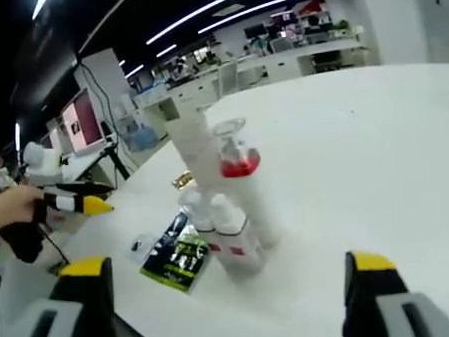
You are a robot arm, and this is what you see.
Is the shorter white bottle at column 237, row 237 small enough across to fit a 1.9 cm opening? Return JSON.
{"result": false}
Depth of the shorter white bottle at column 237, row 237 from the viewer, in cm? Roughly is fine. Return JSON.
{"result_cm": 20}
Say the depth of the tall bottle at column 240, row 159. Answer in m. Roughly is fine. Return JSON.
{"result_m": 0.21}
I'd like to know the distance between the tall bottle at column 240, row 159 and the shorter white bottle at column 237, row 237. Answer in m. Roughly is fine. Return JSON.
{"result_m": 0.08}
